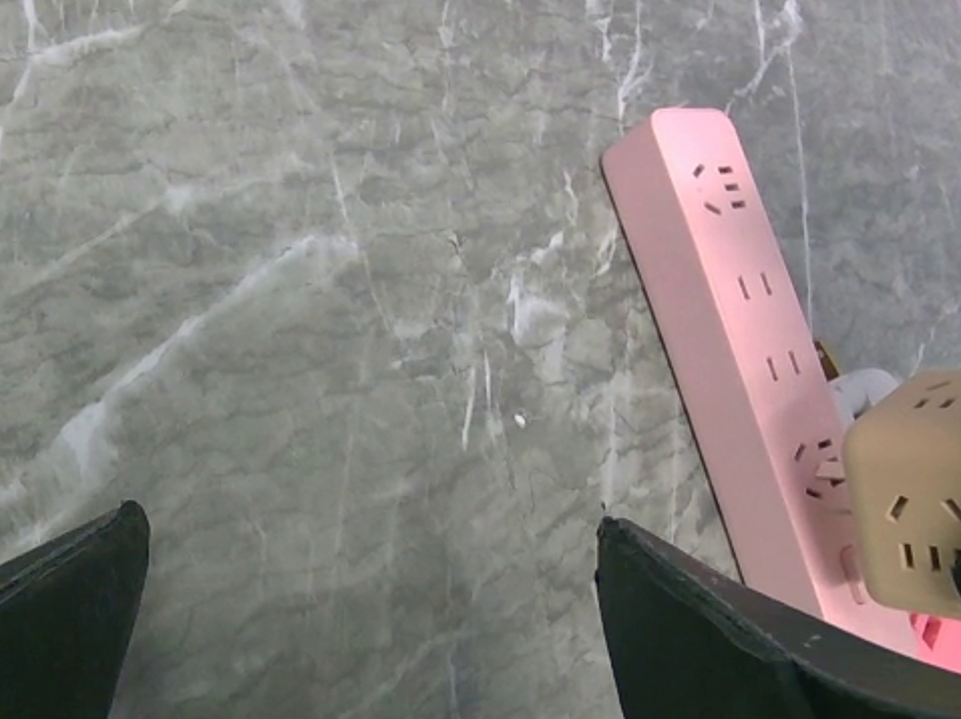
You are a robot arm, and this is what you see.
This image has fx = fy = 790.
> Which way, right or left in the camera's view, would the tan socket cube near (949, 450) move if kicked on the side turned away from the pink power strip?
left
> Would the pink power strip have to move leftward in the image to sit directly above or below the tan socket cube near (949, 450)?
no
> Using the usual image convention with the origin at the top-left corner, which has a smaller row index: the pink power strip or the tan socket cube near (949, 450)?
the pink power strip
